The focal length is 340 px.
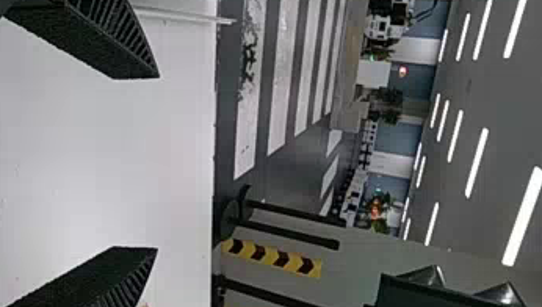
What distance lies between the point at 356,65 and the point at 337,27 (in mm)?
2051

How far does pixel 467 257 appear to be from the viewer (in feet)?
8.94

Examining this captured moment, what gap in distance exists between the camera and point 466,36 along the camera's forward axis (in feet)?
29.00

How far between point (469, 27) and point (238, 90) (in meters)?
8.60

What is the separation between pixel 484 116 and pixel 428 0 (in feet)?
27.44

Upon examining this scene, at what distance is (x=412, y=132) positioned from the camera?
44.296ft

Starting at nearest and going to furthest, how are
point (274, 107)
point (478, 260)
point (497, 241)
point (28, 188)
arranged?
point (28, 188) < point (478, 260) < point (274, 107) < point (497, 241)

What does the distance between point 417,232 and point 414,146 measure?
15.159ft

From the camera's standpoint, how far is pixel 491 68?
6100mm

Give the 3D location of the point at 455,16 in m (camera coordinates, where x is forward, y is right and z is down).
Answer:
(11.107, 6.058, -4.518)

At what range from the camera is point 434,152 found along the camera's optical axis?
10.03m

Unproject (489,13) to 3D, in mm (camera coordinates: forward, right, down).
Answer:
(6965, 4524, -2908)

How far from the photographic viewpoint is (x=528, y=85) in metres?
4.26

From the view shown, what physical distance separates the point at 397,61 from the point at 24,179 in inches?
568.86

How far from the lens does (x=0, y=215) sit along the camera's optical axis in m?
0.30

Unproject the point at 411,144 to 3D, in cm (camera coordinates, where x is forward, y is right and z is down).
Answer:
(1357.4, 564.9, -34.5)

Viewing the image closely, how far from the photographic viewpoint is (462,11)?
396.36 inches

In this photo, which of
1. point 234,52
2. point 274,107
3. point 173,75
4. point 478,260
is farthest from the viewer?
point 274,107

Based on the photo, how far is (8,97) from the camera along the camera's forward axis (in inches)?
11.58

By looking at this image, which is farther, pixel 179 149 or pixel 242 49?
pixel 242 49

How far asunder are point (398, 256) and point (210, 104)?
8.311 ft

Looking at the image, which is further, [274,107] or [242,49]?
[274,107]

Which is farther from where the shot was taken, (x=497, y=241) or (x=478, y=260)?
(x=497, y=241)
